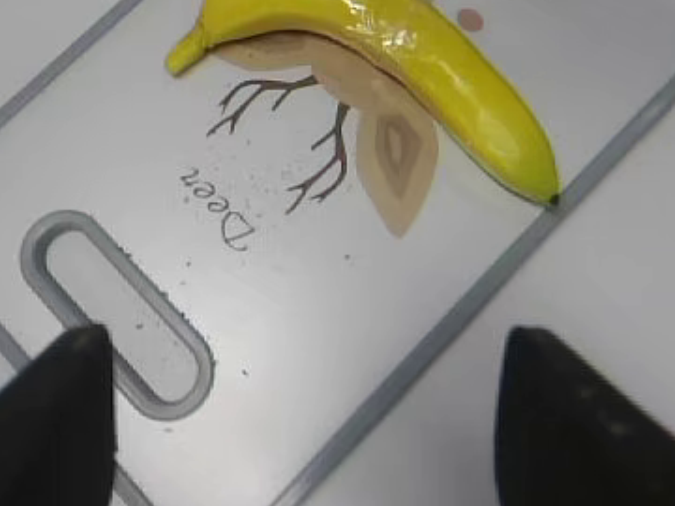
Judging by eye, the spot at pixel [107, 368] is 111 millimeters from the camera.
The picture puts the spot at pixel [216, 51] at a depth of 432 millimeters.
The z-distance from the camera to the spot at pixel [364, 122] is 423 millimeters.
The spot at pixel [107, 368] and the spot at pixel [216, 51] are 341 millimeters apart.
